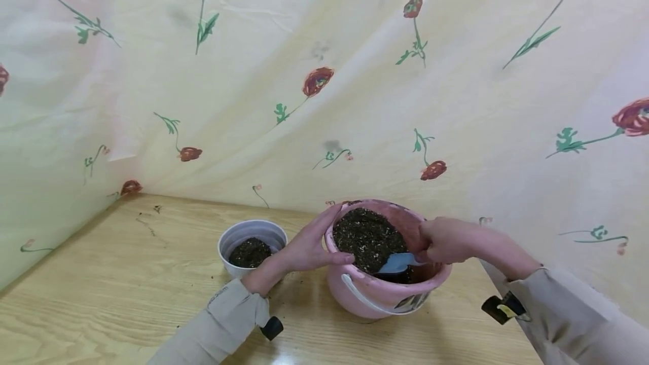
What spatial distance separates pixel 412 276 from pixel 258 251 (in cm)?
32.8

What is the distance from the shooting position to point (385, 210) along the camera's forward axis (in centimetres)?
50.7

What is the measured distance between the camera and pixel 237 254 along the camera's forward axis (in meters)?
0.503

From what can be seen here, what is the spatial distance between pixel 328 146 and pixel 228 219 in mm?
356

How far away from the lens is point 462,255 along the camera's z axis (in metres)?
0.299

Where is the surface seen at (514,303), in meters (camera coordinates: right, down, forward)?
(0.214, 0.145, 0.260)

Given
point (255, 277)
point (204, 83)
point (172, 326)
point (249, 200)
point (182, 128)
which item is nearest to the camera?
point (255, 277)

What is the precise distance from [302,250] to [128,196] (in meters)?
0.621

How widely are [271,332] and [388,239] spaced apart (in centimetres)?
28.3

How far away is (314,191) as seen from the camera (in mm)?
682

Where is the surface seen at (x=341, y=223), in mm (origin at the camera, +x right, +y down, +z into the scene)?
(50, 89, 470)

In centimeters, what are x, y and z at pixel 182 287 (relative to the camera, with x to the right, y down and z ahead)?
(-27.1, 23.6, 48.7)

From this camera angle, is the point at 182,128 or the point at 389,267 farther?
the point at 182,128

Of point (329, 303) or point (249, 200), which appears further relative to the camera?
point (249, 200)

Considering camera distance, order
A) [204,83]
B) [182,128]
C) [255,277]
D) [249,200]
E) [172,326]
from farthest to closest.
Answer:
[249,200], [182,128], [204,83], [172,326], [255,277]

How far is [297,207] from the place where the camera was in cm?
73.3

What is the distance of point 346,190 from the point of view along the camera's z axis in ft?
2.176

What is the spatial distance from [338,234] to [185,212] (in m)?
0.468

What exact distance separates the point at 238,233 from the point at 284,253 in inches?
6.64

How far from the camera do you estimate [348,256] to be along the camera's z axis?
0.361 meters

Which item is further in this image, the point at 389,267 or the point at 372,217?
the point at 372,217

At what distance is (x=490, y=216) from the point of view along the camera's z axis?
0.636 m

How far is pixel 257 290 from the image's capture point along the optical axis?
350 mm
